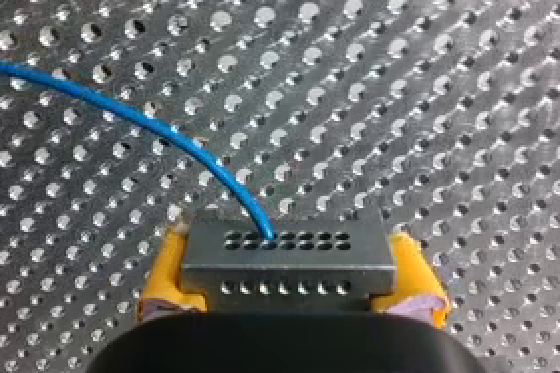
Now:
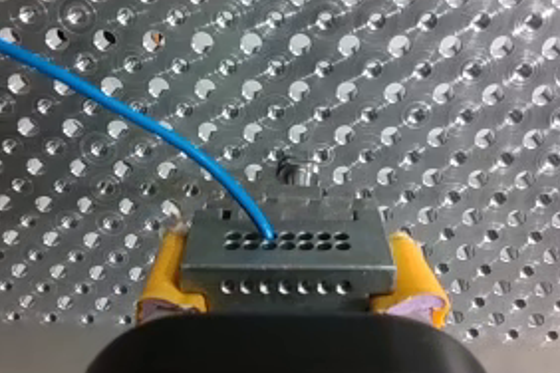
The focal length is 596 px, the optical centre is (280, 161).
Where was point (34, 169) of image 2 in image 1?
hidden
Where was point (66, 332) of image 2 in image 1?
out of view
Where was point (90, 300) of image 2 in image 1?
out of view
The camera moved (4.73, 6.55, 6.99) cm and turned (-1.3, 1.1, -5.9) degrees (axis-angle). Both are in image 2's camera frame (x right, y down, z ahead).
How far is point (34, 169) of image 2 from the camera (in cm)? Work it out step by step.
Match in image 1: hidden, so can't triangulate
Depth ~ 27.9 cm
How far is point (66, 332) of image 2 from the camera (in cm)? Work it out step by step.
Match in image 1: out of view, so can't triangulate
Depth ~ 32.3 cm
